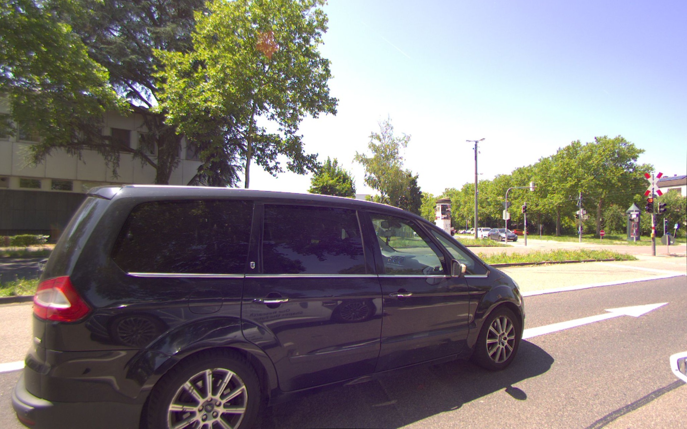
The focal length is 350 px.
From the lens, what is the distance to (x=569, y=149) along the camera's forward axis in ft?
195

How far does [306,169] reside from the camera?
18309mm

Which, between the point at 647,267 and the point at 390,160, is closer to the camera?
the point at 647,267

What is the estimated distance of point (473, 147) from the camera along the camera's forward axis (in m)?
38.4

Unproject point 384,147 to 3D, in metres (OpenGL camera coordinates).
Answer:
(4.41, 7.74, -41.01)

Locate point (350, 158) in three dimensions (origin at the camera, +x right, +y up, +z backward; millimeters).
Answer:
(556, 6671, -41433)

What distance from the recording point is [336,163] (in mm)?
33562

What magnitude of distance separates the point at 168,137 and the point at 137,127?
179 inches

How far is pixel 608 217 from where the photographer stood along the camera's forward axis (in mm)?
77733

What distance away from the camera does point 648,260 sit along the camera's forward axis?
1467cm

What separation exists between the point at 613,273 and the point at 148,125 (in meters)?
22.9

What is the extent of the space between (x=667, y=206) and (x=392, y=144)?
61.1 metres

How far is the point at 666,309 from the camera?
20.6 feet

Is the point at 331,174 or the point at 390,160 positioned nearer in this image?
the point at 331,174

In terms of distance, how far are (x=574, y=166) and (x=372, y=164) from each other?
42.2 metres

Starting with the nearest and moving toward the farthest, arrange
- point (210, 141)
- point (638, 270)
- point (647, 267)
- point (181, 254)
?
1. point (181, 254)
2. point (638, 270)
3. point (647, 267)
4. point (210, 141)

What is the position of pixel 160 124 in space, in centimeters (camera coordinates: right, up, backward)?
(-985, 469, -1865)

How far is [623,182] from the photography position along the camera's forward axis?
54.1 meters

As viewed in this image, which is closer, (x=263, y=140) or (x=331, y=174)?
(x=263, y=140)

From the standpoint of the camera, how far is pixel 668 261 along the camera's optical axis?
14.2 metres

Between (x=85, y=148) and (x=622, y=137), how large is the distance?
69533 millimetres

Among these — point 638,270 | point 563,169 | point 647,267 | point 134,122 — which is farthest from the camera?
point 563,169

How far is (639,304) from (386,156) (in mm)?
34946
